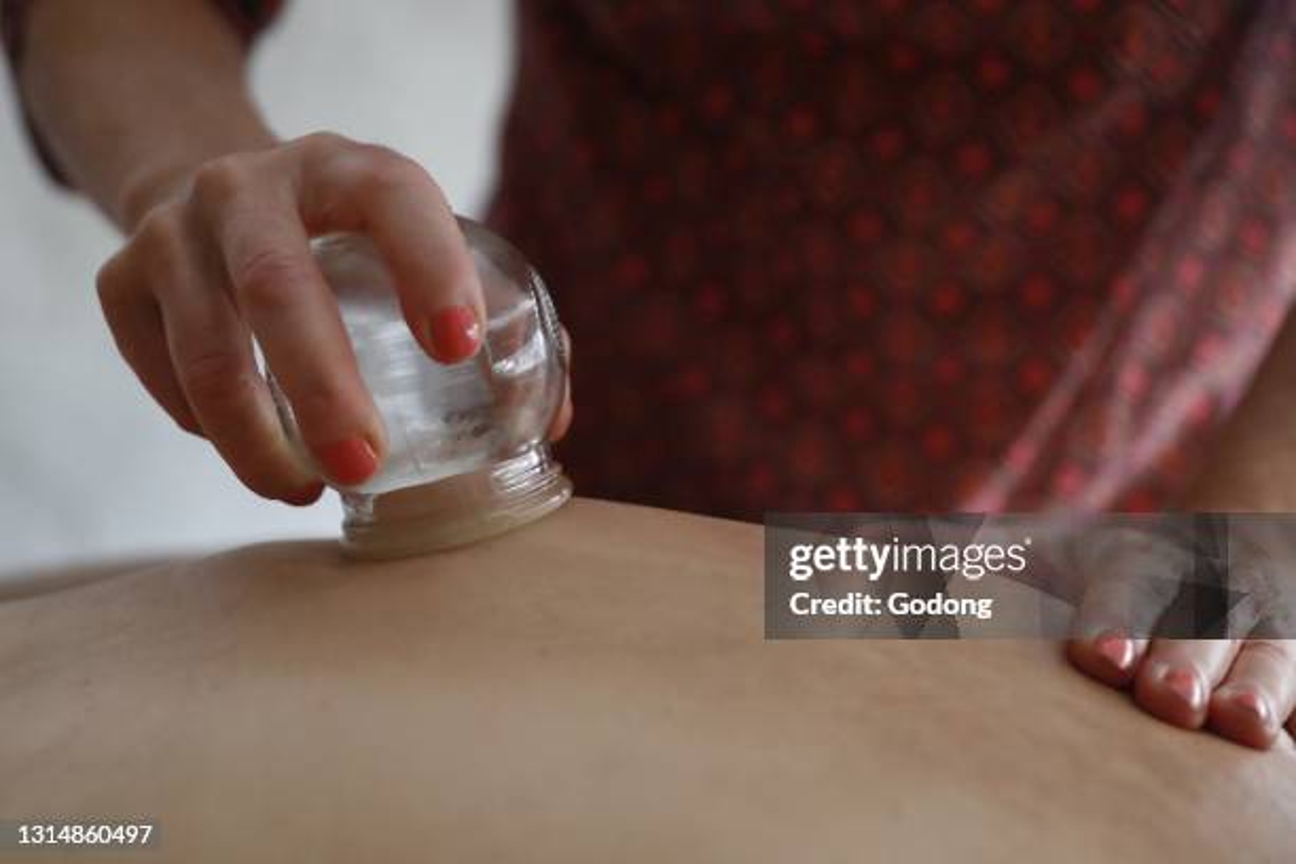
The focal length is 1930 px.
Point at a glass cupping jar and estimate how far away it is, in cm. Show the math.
Position in the image: (450, 405)
Edges: (454, 545), (462, 219)
Size in pixels = √((462 − 454)² + (545 − 219)²) = 326 px
True size ≈ 7.4 cm
Distance = focal length × true size / size in pixels = 1930 × 7.4 / 326 = 43.8 cm
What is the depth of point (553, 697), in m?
0.378
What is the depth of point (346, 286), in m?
0.433
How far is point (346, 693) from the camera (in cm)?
38.0
